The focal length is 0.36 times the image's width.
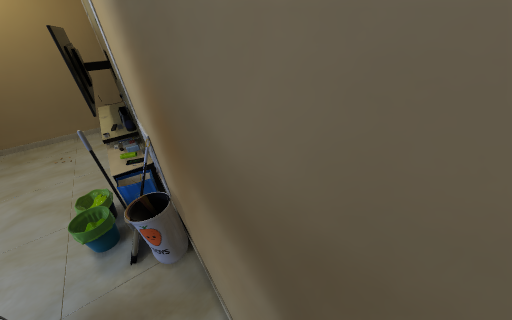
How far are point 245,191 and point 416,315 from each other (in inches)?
6.94

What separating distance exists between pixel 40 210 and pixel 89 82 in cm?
135.2

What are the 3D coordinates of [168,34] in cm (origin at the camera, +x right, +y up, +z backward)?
(-12.1, 17.4, -27.0)

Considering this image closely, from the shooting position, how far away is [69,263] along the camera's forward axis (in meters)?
1.400

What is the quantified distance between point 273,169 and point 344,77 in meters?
0.096

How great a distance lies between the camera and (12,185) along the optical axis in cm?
214.5

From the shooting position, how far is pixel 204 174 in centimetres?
39.1

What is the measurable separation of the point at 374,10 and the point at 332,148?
0.063 m

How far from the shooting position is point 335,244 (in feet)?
0.456

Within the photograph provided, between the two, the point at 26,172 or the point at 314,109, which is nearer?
the point at 314,109

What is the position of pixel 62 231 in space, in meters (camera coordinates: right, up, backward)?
(-1.618, -0.598, -1.628)

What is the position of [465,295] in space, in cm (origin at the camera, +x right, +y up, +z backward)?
(8.8, -5.7, -8.2)

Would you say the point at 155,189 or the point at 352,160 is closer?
the point at 352,160

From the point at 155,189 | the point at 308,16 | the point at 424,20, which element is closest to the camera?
the point at 424,20

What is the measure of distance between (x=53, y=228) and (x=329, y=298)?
7.774 feet

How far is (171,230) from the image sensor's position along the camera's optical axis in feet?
4.402

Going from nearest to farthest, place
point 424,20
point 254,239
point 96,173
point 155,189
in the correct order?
1. point 424,20
2. point 254,239
3. point 155,189
4. point 96,173

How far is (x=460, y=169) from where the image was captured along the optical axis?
2.72 inches

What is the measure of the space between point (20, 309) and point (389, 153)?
2.048m

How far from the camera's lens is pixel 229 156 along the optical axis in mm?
245

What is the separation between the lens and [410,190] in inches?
3.35

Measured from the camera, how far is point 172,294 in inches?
47.93

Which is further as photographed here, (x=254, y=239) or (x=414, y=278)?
(x=254, y=239)
